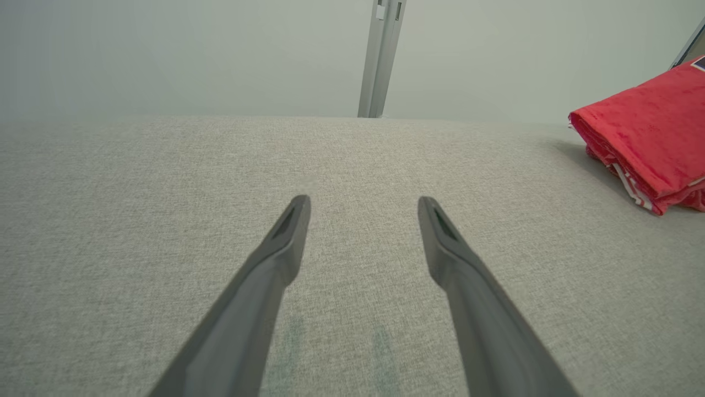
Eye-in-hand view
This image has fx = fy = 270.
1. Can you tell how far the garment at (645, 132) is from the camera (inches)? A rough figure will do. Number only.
12
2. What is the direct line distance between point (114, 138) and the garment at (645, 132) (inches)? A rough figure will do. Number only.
24
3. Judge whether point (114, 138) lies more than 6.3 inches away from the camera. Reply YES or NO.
YES.
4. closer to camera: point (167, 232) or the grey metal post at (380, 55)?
point (167, 232)
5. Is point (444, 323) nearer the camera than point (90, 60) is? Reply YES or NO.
YES.
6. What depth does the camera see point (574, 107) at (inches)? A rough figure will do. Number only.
34
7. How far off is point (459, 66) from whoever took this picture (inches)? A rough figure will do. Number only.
27
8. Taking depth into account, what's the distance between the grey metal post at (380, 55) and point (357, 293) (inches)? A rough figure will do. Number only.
24
